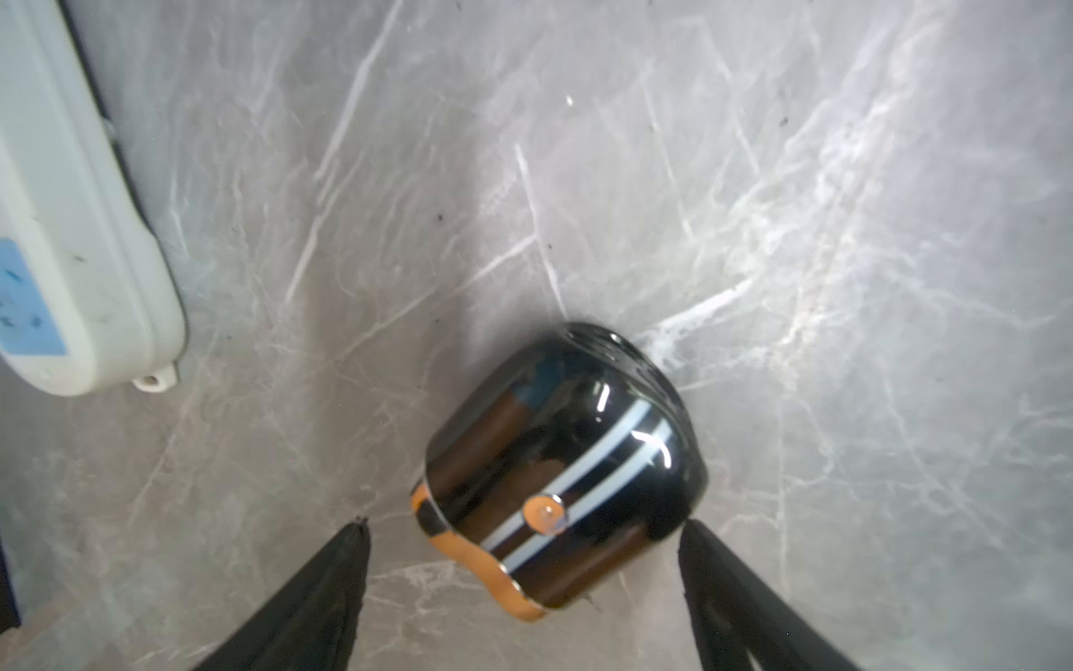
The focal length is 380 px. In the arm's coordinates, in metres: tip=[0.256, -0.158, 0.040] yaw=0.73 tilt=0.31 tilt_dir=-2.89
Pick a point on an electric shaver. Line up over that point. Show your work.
Electric shaver: at (558, 464)
Where the gripper would land: (525, 542)
Error right in the picture ≈ 0.008 m
Error up in the picture ≈ 0.025 m
Picture right, in the arm's axes = (cos(yaw), sin(yaw)) = (cos(0.73), sin(0.73)) = (0.745, 0.667)
Picture up, in the arm's axes = (-sin(yaw), cos(yaw)) = (-0.667, 0.745)
Move = error right · picture right + error up · picture up = 0.008 · (0.745, 0.667) + 0.025 · (-0.667, 0.745) = (-0.011, 0.024) m
New position = tip + move = (0.256, -0.158) + (-0.011, 0.024) = (0.245, -0.134) m
Distance to move = √((-0.011)² + 0.024²) = 0.026 m
Lined up to begin with (within 0.02 m)? 0.026 ≥ 0.02, so no
